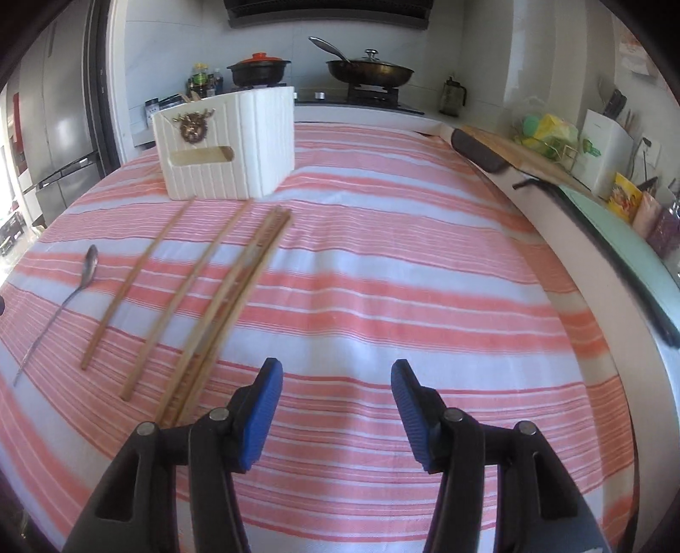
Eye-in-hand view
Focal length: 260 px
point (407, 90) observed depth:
92.0 cm.
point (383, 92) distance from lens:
70.6 cm.
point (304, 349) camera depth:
14.7 cm.
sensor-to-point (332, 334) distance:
15.4 cm.
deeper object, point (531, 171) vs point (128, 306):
Point (531, 171).
